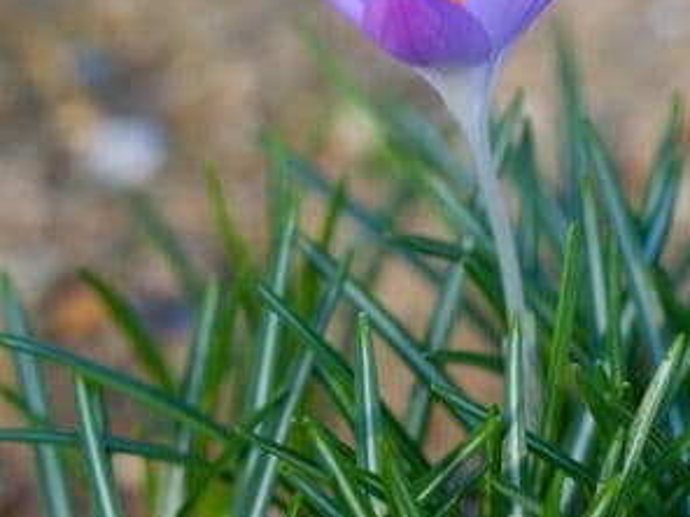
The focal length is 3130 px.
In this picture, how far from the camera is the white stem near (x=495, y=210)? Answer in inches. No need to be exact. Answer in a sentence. The depth at the white stem near (x=495, y=210) is 18 inches.
